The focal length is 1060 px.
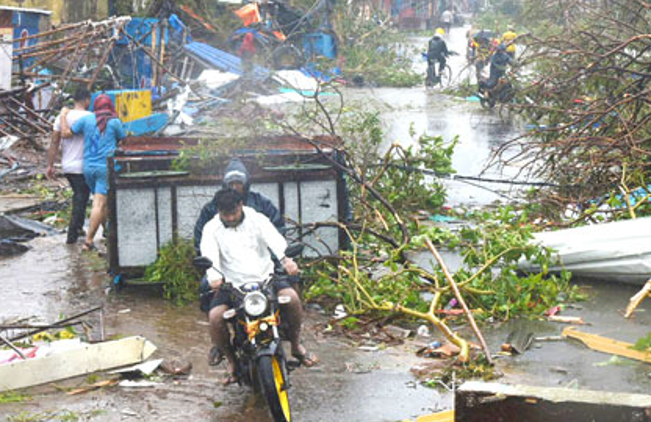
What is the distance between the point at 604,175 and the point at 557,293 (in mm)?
2259

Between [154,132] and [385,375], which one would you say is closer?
[385,375]

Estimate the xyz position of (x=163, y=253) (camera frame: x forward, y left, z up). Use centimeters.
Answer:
(957, 142, -38)

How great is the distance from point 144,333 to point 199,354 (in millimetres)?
734

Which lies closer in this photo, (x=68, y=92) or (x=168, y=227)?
(x=168, y=227)

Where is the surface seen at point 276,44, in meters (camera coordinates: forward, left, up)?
(27.29, 1.26, 4.28)

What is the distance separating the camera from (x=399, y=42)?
36.6 meters

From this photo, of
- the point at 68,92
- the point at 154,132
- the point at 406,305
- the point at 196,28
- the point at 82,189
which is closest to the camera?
the point at 406,305

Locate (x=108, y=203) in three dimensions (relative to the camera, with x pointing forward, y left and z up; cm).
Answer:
(953, 190, 7)

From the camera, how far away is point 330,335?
8462 millimetres

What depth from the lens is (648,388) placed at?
6.85 meters

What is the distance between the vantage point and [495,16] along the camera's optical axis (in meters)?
51.6

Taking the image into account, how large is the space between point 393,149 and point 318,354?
4376mm

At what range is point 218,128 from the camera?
10046 millimetres

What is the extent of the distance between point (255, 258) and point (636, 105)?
5360 mm

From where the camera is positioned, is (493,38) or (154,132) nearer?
(154,132)

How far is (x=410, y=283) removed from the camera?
351 inches

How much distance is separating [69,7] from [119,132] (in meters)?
18.7

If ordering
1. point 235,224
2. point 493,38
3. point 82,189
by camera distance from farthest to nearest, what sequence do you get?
point 493,38 → point 82,189 → point 235,224

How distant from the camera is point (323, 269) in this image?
974cm

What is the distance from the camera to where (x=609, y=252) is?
9.26 meters

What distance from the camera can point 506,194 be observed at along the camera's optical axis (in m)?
13.8

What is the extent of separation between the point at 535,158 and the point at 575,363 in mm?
4340
